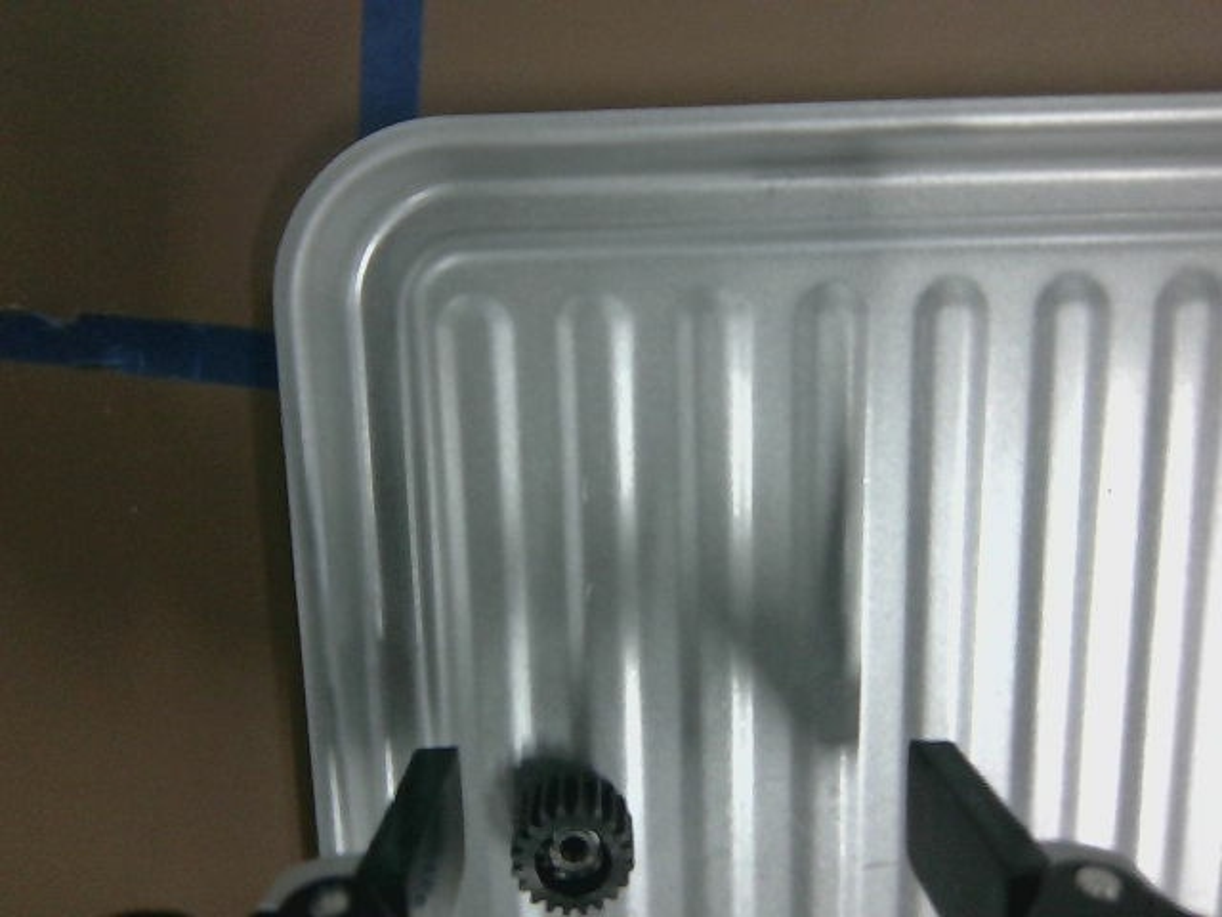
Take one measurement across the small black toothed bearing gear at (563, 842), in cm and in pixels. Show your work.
Physical size ≈ 2.1 cm
Edges: (512, 842), (632, 842)
Apparent size = 632 − 512 = 120 px
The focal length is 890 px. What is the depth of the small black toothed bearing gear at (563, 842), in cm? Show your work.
Distance = focal length × physical size ÷ apparent size = 890 × 2.1 ÷ 120 = 15.6 cm
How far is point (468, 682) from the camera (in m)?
0.163
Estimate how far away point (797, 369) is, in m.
0.154
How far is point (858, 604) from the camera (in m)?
0.160
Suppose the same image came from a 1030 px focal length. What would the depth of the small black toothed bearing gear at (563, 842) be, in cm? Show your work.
Distance = focal length × physical size ÷ apparent size = 1030 × 2.1 ÷ 120 = 18.0 cm
